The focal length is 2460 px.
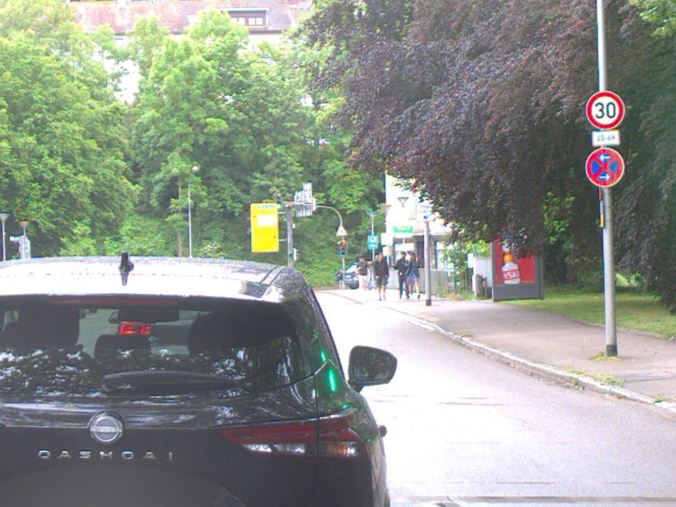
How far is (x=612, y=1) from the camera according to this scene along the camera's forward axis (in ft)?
140

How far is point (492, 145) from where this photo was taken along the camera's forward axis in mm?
53786

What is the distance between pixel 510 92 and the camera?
53.1m

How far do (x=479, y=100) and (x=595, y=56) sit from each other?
1165 cm

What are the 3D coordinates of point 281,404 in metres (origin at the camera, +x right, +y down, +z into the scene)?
(-0.17, 0.45, 7.41)

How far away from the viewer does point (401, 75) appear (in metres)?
58.0

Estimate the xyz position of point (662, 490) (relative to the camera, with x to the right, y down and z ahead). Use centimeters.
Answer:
(236, 172, 1801)

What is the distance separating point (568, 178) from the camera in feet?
220

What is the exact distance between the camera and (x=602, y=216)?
2574 inches

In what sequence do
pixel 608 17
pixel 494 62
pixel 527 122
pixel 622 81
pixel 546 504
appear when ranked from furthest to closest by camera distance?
pixel 494 62, pixel 527 122, pixel 622 81, pixel 608 17, pixel 546 504

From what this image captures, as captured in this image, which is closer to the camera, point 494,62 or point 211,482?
point 211,482

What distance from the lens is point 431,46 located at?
57.5 m

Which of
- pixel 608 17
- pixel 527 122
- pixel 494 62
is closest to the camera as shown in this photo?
pixel 608 17

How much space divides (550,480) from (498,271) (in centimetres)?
6078

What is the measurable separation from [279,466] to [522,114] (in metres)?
43.2

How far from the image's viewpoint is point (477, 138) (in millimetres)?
54362

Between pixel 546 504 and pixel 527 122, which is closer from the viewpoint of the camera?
pixel 546 504

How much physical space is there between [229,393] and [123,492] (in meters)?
0.44

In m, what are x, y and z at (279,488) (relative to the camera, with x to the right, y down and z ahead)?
(-0.18, 0.71, 7.42)

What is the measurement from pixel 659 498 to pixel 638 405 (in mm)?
10203

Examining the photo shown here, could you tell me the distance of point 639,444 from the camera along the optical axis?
2231 cm

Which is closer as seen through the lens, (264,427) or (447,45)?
(264,427)

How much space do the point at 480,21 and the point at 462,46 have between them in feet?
27.8
